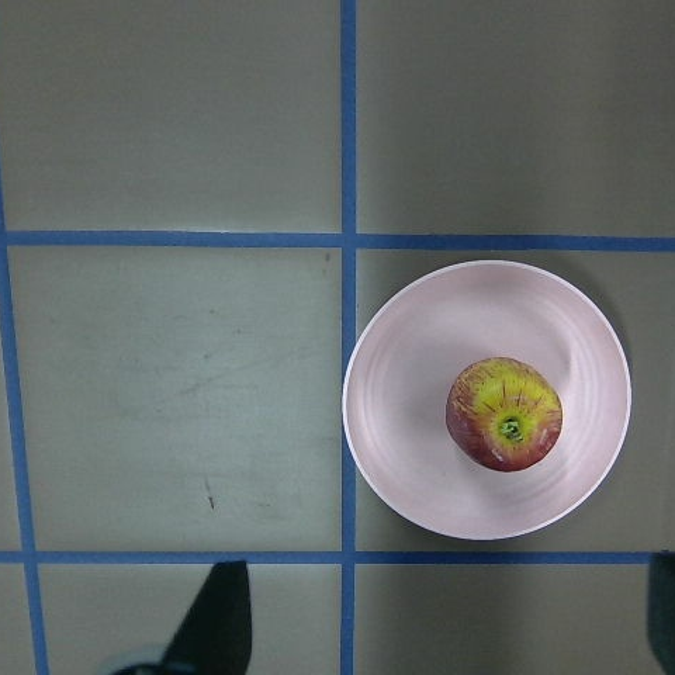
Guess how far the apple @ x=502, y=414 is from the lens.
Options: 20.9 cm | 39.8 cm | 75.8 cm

39.8 cm

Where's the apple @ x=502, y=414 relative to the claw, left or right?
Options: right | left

right

